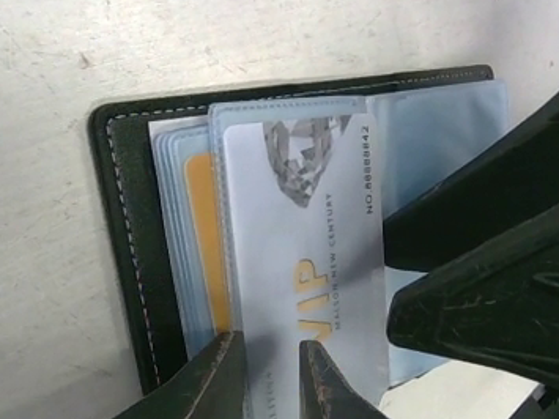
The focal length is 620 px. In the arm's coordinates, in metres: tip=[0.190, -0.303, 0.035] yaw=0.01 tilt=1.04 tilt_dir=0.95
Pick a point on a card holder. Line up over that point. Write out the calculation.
Card holder: pixel (120, 126)
Spot straight below the gripper: (248, 345)
Error right in the image ≈ -0.030 m
Error up in the image ≈ 0.051 m
Image right, in the arm's axes = (cos(yaw), sin(yaw)) = (cos(0.01), sin(0.01)) = (1.000, 0.010)
Image up, in the arm's axes = (-sin(yaw), cos(yaw)) = (-0.010, 1.000)
Move = error right · image right + error up · image up = -0.030 · (1.000, 0.010) + 0.051 · (-0.010, 1.000) = (-0.031, 0.051) m
Target = tip + move = (0.190, -0.303) + (-0.031, 0.051) = (0.159, -0.252) m
Length of the move = √((-0.031)² + 0.051²) = 0.060 m
Lined up before the move (within 0.02 m)? 0.060 ≥ 0.02, so no
